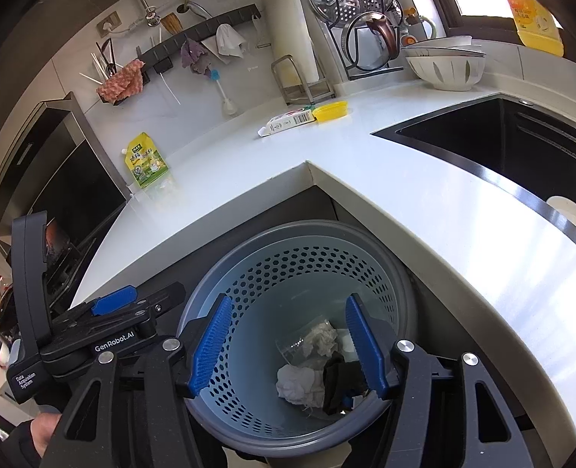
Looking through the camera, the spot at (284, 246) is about thirty-two centimetres away.
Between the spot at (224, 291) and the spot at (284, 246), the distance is eleven centimetres.
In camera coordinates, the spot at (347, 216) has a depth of thirty-one centimetres.
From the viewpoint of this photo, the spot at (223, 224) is twenty-nine centimetres away.
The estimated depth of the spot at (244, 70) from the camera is sixty-five centimetres.
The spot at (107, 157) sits sixty-three centimetres from the camera.
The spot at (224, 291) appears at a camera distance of thirty-two centimetres.
